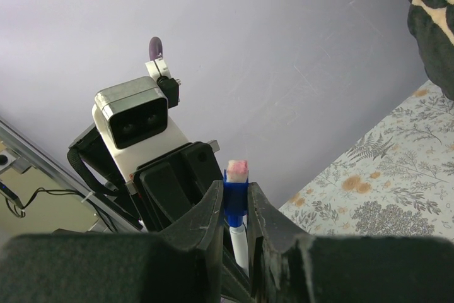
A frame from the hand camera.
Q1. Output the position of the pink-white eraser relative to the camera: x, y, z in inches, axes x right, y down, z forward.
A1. (0.0, 0.2, 5.3)

